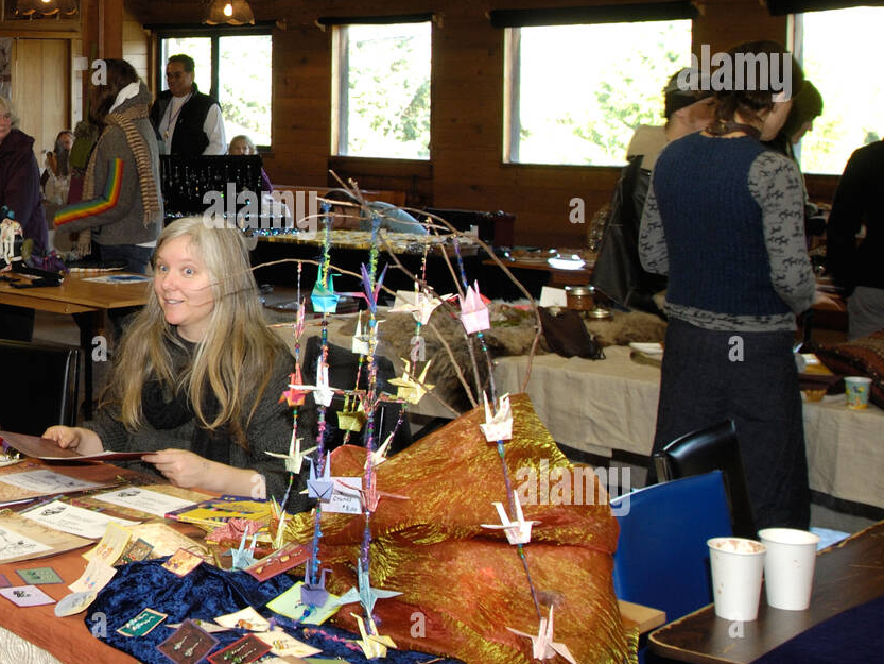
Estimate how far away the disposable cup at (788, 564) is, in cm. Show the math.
Endpoints: (787, 528), (787, 610)
Physical size: about 13.0 cm
Apparent size = 610 - 528 = 82 px
Focal length: about 1310 px
Depth = focal length * physical size / apparent size = 1310 * 13.0 / 82 = 207.7 cm
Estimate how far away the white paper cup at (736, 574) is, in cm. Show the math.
Endpoints: (736, 537), (736, 621)
Physical size: about 13.0 cm
Apparent size = 621 - 537 = 84 px
Depth = focal length * physical size / apparent size = 1310 * 13.0 / 84 = 202.7 cm
